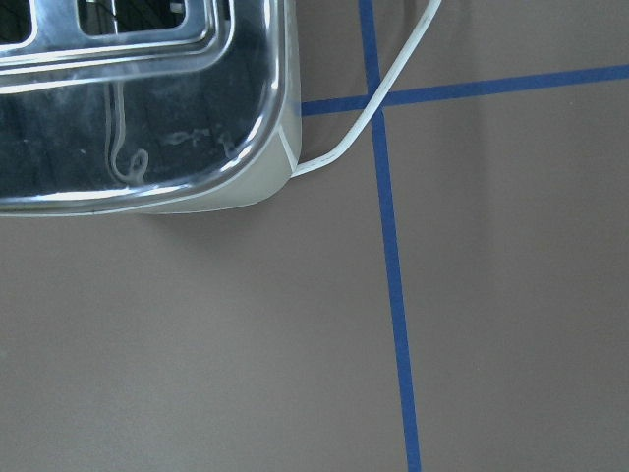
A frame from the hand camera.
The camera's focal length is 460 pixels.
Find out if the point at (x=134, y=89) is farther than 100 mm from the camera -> yes
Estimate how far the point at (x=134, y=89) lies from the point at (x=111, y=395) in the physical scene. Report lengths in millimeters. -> 283
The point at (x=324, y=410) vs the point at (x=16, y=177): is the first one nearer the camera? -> no
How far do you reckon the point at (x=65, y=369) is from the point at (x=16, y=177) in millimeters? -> 249
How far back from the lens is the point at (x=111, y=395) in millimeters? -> 356
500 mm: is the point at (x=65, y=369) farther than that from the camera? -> no
